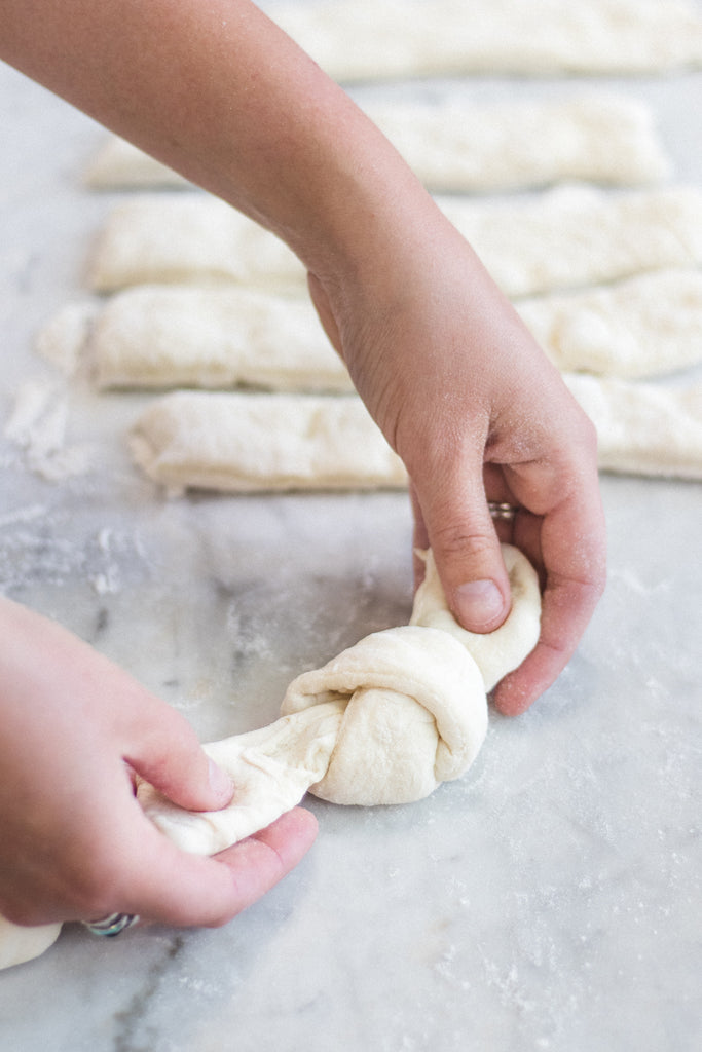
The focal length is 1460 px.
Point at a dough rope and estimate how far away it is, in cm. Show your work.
Location: (369, 718)
Opposite edges: (171, 838), (540, 611)
Apparent size = sqrt((540 - 171)^2 + (838 - 611)^2) = 433 px
True size ≈ 11.8 cm
Depth = focal length * true size / apparent size = 1460 * 11.8 / 433 = 39.8 cm
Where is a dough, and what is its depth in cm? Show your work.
Location: (474, 145)
Opposite edges: (90, 166), (655, 137)
Apparent size = sqrt((655 - 90)^2 + (166 - 137)^2) = 566 px
True size ≈ 24.3 cm
Depth = focal length * true size / apparent size = 1460 * 24.3 / 566 = 62.7 cm
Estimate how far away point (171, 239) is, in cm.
57.5
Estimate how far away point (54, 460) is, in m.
0.510
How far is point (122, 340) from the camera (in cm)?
53.2
